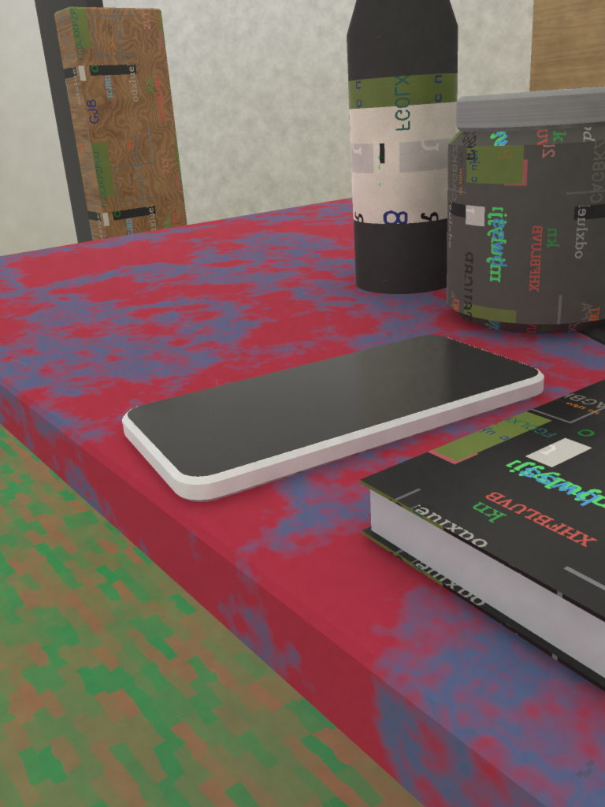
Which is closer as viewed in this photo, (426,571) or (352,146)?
(426,571)

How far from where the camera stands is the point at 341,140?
12.443ft

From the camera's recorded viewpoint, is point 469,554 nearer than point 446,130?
Yes

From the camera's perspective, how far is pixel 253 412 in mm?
251

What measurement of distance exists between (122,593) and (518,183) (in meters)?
1.17

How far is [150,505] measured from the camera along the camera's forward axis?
0.22 meters

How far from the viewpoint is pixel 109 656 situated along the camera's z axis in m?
1.16

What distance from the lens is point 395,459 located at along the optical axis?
0.23 metres

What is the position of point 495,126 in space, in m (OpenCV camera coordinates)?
(0.082, -0.117, 0.309)

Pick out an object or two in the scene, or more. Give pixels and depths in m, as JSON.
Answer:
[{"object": "jar", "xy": [528, 210], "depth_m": 0.310}]

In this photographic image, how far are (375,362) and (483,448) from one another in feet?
0.34

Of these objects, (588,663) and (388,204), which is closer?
(588,663)

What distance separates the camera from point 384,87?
0.38 m

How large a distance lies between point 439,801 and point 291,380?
16.4 cm

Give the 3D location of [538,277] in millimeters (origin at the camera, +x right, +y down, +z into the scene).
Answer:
(103, -55, 319)

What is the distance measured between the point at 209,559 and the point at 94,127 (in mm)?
1515

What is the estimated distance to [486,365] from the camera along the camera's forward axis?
27.9 centimetres

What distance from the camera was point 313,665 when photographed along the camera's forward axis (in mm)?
167
